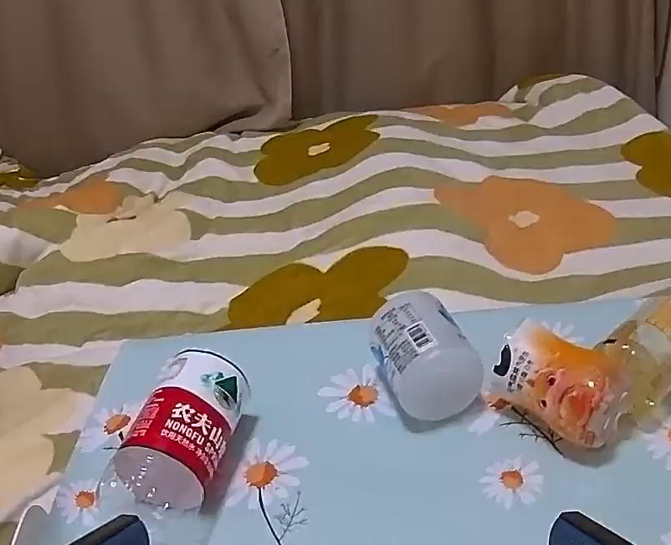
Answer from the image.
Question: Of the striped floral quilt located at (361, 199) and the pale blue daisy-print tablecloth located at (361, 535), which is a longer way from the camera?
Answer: the striped floral quilt

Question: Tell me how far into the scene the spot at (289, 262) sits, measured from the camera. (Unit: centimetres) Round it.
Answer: 97 cm

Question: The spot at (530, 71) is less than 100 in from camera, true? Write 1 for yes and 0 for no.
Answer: 1

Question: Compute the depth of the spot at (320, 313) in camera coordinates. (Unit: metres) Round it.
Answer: 0.84 m

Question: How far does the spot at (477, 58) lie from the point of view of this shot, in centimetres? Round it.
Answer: 157 cm

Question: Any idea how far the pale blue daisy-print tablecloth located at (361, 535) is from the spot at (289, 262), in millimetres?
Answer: 657 mm

